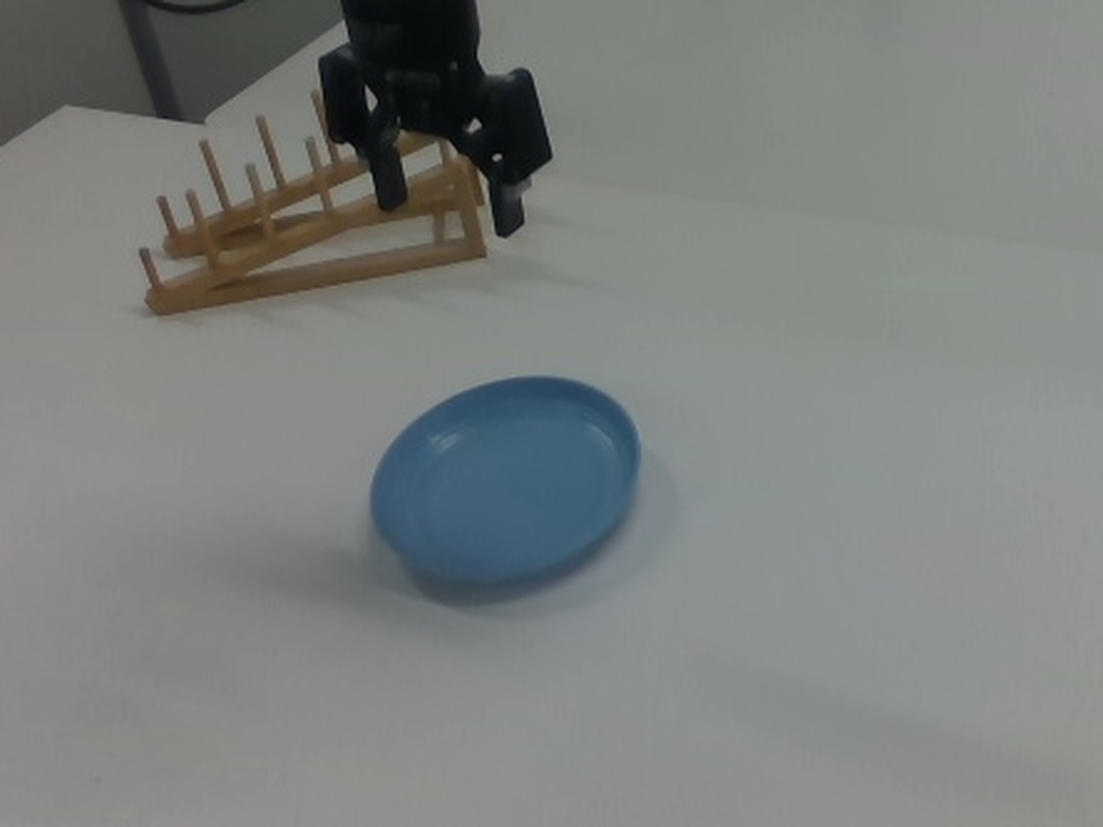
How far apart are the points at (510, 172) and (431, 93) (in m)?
0.065
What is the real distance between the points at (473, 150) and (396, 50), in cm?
7.3
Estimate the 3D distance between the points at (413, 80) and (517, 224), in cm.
10.4
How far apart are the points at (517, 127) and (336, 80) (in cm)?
13.1
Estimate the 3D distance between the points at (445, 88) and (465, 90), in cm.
1.3
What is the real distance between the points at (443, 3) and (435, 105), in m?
0.063
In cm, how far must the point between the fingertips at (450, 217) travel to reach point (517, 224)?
5.7
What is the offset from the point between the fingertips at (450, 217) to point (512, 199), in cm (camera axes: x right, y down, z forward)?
4.3, -0.9, -4.5
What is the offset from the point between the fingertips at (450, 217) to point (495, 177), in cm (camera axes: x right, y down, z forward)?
3.4, -2.1, -5.6
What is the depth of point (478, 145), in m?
0.872
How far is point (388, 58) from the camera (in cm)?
83.9
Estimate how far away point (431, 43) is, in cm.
83.7
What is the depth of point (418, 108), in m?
0.870
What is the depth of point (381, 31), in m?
0.831
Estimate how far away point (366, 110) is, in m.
0.936
